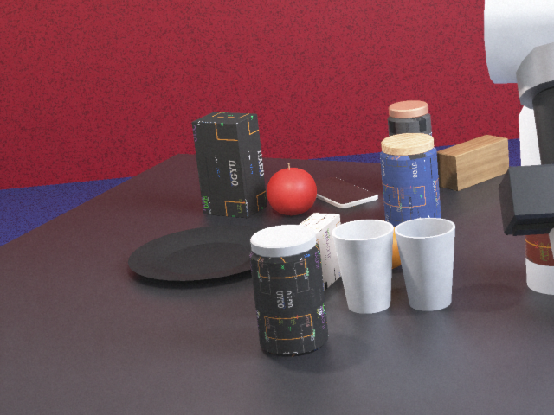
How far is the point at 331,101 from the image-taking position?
17.095 feet

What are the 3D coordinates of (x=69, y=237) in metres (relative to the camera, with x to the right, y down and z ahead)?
(-0.343, 0.049, 2.133)

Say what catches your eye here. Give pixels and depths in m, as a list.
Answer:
- jar [409, 178]: 1.955 m
- phone [343, 193]: 2.178 m

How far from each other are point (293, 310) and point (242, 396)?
0.426 ft

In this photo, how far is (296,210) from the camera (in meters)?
2.091

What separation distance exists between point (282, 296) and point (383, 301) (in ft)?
0.625

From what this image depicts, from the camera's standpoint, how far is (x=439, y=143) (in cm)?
526.0

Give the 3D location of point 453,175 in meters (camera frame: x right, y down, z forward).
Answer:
(0.293, -0.053, 2.146)

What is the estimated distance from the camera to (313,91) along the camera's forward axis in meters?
5.198

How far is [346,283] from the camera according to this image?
169.2cm

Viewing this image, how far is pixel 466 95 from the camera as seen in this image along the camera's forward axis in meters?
5.199

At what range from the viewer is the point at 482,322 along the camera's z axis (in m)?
1.626

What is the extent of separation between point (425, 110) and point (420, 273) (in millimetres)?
516

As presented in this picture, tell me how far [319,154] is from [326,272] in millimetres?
3506

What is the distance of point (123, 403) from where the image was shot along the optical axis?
4.969ft

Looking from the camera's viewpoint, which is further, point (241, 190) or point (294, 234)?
point (241, 190)

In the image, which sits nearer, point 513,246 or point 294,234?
point 294,234
